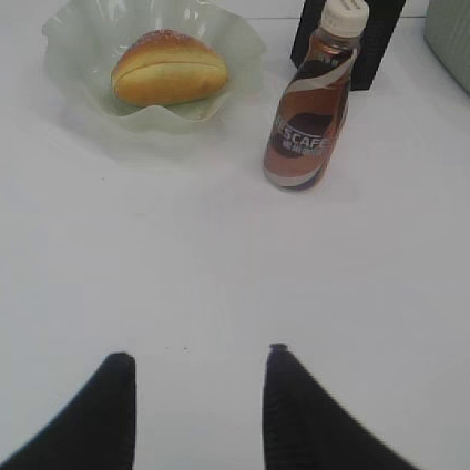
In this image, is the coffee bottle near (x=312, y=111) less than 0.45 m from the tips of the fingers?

yep

